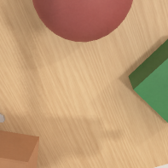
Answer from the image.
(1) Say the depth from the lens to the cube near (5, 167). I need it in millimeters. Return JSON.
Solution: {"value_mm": 205}
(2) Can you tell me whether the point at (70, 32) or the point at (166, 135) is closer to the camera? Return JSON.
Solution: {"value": "point at (70, 32)"}
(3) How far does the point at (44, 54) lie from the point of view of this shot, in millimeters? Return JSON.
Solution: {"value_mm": 223}
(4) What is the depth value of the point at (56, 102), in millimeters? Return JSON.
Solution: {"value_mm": 235}
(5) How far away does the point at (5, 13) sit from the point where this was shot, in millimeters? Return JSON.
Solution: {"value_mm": 215}
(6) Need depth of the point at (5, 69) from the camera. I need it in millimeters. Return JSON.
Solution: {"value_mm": 228}
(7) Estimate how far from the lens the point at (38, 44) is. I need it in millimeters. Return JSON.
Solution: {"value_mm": 221}
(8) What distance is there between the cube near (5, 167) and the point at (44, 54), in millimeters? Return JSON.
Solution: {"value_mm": 97}
